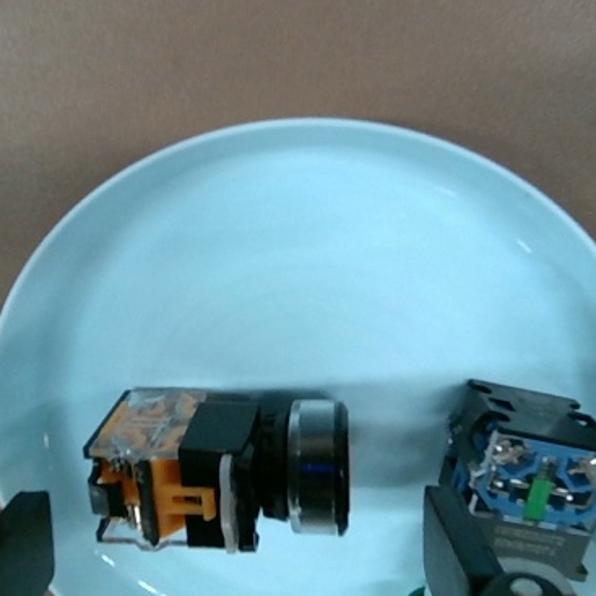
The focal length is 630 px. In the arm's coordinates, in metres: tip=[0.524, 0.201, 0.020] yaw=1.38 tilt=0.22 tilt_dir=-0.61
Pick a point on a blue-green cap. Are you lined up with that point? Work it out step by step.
Blue-green cap: at (536, 476)
Spot straight below the gripper: (241, 501)
Offset right in the image ≈ 0.075 m
Offset up in the image ≈ 0.009 m
Image right, in the arm's axes = (cos(yaw), sin(yaw)) = (cos(1.38), sin(1.38)) = (0.190, 0.982)
Image up, in the arm's axes = (-sin(yaw), cos(yaw)) = (-0.982, 0.190)
Move = offset right × image right + offset up × image up = 0.075 × (0.190, 0.982) + 0.009 × (-0.982, 0.190) = (0.005, 0.075) m
Goal = tip + move = (0.524, 0.201) + (0.005, 0.075) = (0.529, 0.276) m
Distance to move = √(0.005² + 0.075²) = 0.075 m
Lined up (within 0.02 m)? 0.075 ≥ 0.02, so no
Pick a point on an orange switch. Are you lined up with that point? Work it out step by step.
Orange switch: at (220, 473)
Spot straight below the gripper: (241, 501)
Offset right in the image ≈ -0.003 m
Offset up in the image ≈ 0.013 m
Image right, in the arm's axes = (cos(yaw), sin(yaw)) = (cos(1.38), sin(1.38)) = (0.190, 0.982)
Image up, in the arm's axes = (-sin(yaw), cos(yaw)) = (-0.982, 0.190)
Move = offset right × image right + offset up × image up = -0.003 × (0.190, 0.982) + 0.013 × (-0.982, 0.190) = (-0.013, 0.000) m
Goal = tip + move = (0.524, 0.201) + (-0.013, 0.000) = (0.511, 0.201) m
Distance to move = √((-0.013)² + 0.000²) = 0.013 m
Lined up (within 0.02 m)? 0.013 < 0.02, so yes
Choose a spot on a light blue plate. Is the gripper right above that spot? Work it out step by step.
Light blue plate: at (309, 241)
Spot straight below the gripper: (241, 501)
Offset right in the image ≈ 0.017 m
Offset up in the image ≈ 0.062 m
Image right, in the arm's axes = (cos(yaw), sin(yaw)) = (cos(1.38), sin(1.38)) = (0.190, 0.982)
Image up, in the arm's axes = (-sin(yaw), cos(yaw)) = (-0.982, 0.190)
Move = offset right × image right + offset up × image up = 0.017 × (0.190, 0.982) + 0.062 × (-0.982, 0.190) = (-0.058, 0.028) m
Goal = tip + move = (0.524, 0.201) + (-0.058, 0.028) = (0.466, 0.229) m
Distance to move = √((-0.058)² + 0.028²) = 0.064 m
Lined up (within 0.02 m)? 0.064 ≥ 0.02, so no
